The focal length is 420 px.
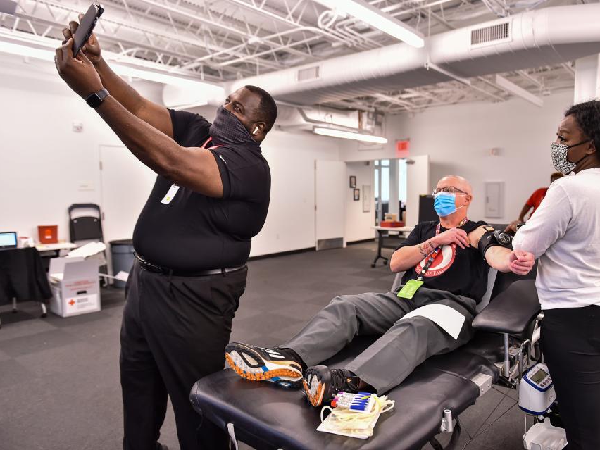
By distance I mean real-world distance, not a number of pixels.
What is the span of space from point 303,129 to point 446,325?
6.55 metres

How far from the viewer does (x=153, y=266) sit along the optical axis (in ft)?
4.61

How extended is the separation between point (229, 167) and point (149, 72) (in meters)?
4.22

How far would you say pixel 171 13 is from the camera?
15.4 ft

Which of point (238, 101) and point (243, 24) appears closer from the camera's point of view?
point (238, 101)

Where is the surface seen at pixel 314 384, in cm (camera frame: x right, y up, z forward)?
(4, -48, 126)

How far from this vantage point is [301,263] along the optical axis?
7.75 metres

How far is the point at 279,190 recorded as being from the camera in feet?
27.6

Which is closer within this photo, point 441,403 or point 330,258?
point 441,403

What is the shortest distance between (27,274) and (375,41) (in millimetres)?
4683

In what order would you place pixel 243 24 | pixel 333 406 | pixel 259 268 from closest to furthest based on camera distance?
pixel 333 406
pixel 243 24
pixel 259 268

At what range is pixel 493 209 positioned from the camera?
8.02 m

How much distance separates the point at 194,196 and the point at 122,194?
222 inches

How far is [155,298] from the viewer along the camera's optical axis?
1.39 meters

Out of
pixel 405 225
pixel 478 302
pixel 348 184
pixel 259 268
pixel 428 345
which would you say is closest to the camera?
pixel 428 345

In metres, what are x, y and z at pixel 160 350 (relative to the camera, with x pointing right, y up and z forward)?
(-0.46, -0.41, 1.41)

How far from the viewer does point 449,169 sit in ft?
28.2

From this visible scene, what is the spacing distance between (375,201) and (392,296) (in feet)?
31.0

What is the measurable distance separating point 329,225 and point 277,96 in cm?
435

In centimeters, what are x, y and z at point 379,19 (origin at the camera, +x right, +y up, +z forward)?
(66, 168, 344)

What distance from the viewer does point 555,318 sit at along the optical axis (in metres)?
1.31

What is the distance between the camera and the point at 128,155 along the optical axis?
6493mm
